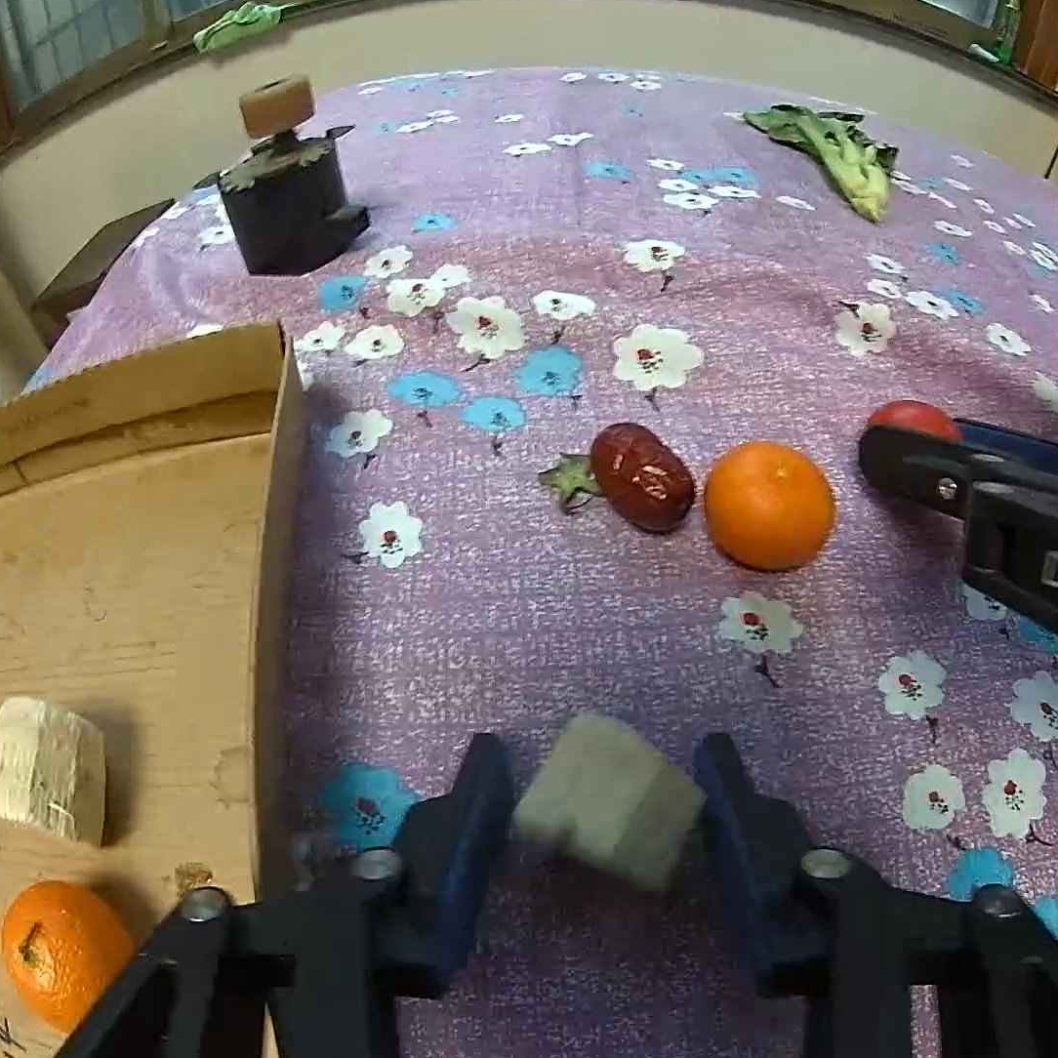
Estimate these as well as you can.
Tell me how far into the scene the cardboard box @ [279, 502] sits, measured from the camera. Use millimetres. 129
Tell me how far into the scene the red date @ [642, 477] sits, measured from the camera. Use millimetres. 146
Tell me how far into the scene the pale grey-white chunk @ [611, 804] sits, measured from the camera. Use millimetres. 98
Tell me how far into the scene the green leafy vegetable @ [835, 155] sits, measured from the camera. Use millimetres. 280
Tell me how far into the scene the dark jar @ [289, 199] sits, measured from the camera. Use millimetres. 190
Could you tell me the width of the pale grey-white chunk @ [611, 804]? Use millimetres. 30
